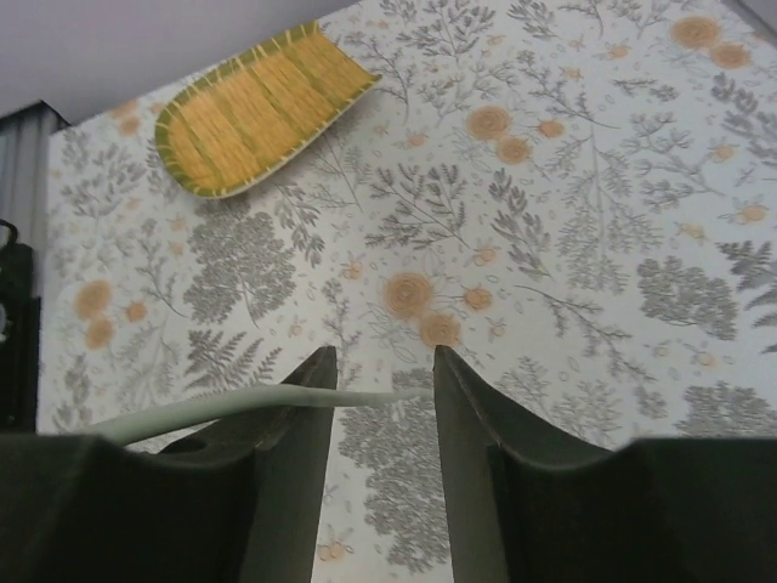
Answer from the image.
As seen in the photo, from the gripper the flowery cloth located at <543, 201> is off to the right.
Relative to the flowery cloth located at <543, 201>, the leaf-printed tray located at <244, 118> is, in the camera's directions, 27.5 centimeters left, 10.7 centimeters up and 10.6 centimeters forward.
